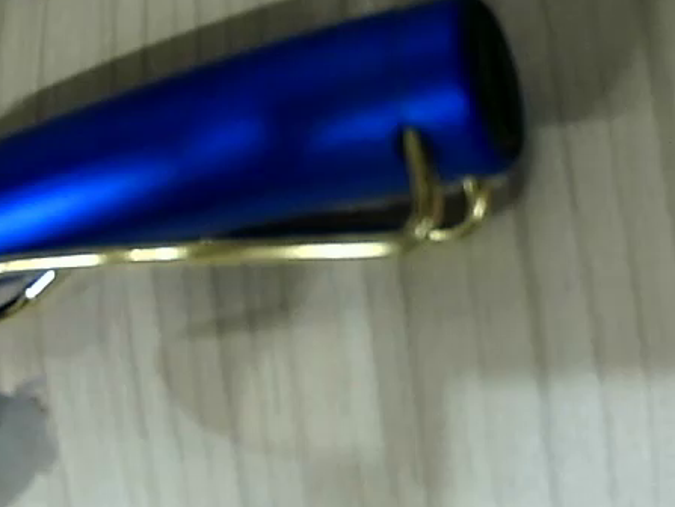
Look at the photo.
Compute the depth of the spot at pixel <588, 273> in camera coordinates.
Maybe 5.9 cm.
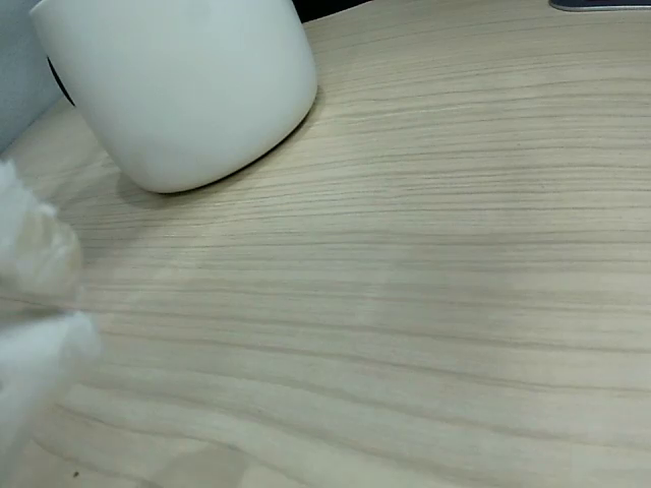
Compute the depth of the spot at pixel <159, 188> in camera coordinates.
Maybe 18.9 cm.
